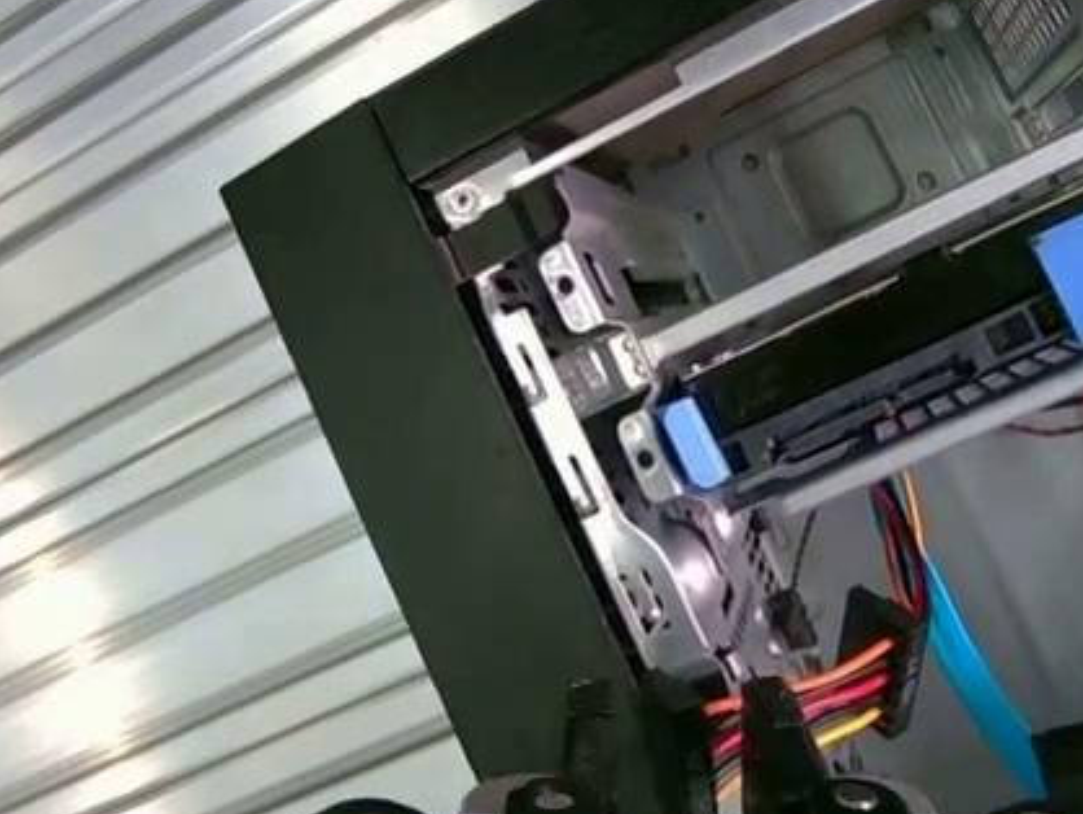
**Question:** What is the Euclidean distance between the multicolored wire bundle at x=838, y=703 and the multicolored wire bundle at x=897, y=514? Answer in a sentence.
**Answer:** The distance separating the multicolored wire bundle at x=838, y=703 and the multicolored wire bundle at x=897, y=514 is roughly 0.054m.

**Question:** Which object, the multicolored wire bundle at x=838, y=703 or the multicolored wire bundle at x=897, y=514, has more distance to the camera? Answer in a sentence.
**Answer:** Of the pair the multicolored wire bundle at x=838, y=703 and the multicolored wire bundle at x=897, y=514, the one farther out is the multicolored wire bundle at x=897, y=514.

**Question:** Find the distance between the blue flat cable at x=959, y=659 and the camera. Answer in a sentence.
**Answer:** The distance from the camera to the blue flat cable at x=959, y=659 is 0.217m.

